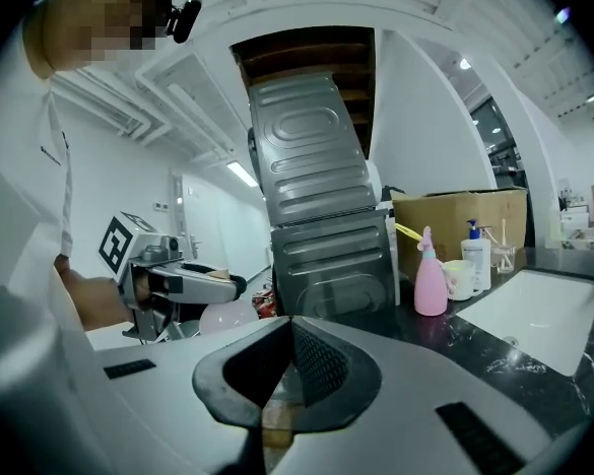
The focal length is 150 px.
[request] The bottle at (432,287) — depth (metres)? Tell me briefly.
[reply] That's 0.281 m.
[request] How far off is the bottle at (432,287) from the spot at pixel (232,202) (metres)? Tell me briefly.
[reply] About 3.696 m.
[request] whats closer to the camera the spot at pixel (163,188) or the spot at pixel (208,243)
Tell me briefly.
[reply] The spot at pixel (163,188), by the look of it.
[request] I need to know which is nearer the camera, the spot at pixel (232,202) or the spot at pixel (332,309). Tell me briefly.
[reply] Closer: the spot at pixel (332,309)
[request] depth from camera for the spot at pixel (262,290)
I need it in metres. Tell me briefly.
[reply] That's 1.258 m.
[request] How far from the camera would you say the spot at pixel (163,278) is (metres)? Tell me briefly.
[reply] It's roughly 0.133 m from the lens.
